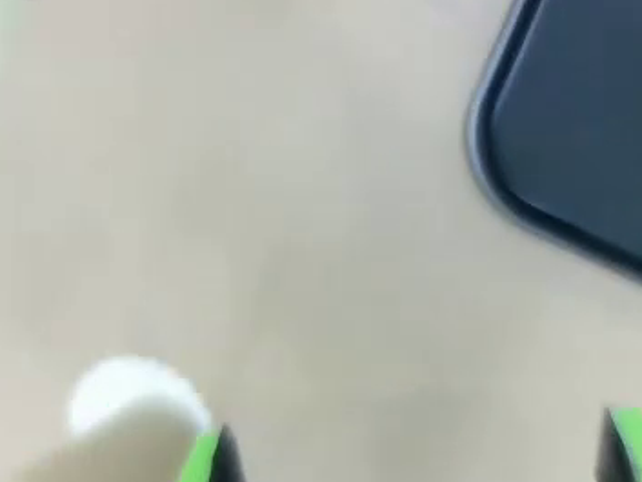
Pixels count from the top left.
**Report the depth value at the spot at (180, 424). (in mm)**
Roughly 390 mm.

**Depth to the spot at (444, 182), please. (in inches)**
Estimated at 14.4 in.

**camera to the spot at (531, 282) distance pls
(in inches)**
Looks like 14.4 in.

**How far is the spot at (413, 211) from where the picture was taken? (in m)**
I'd estimate 0.371 m.

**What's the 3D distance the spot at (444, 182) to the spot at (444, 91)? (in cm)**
Around 5.1 cm.

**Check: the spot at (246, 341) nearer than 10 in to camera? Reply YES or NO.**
NO

